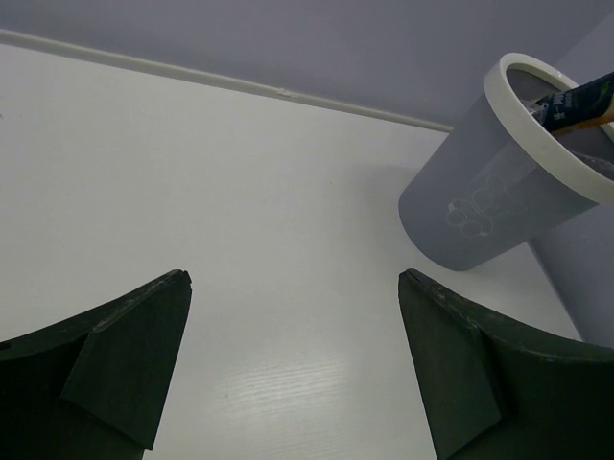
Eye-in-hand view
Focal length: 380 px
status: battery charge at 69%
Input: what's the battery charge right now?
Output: the battery charge is at 69%.
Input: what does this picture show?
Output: a grey bin with some wrappers in it stands on a pale floor near the wall, with two dark gripper fingers at the bottom of the view.
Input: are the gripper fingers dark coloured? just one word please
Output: yes
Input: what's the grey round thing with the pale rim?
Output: a trash bin
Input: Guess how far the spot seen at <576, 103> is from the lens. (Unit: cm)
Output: Approx. 44.8 centimetres
